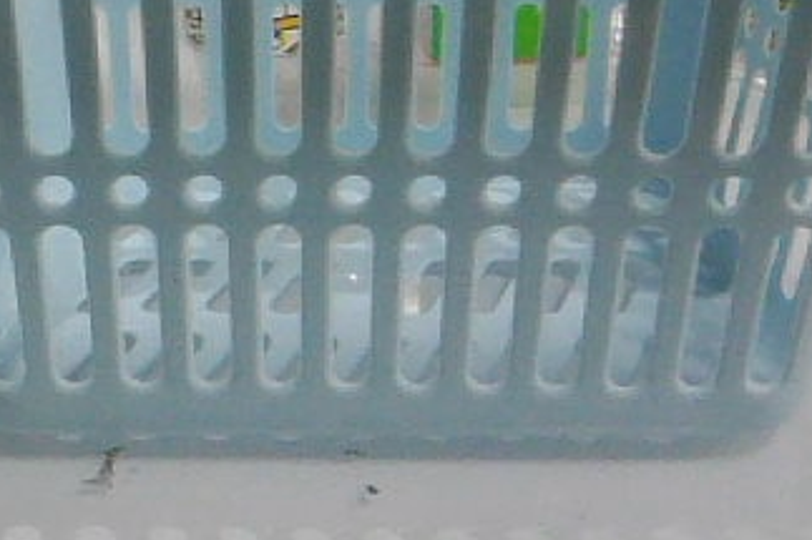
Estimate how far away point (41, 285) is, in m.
0.33
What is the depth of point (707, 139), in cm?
30.7
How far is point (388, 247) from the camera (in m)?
0.32
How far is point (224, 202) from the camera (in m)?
0.32
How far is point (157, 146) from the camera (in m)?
0.31
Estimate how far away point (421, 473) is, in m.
0.35
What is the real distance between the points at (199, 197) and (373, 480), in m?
0.10
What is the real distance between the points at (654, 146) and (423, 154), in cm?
5.7
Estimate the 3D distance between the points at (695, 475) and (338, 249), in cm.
12.6
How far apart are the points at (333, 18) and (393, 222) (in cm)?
5.8
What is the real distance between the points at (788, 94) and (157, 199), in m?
0.16
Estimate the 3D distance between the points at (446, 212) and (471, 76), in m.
0.04
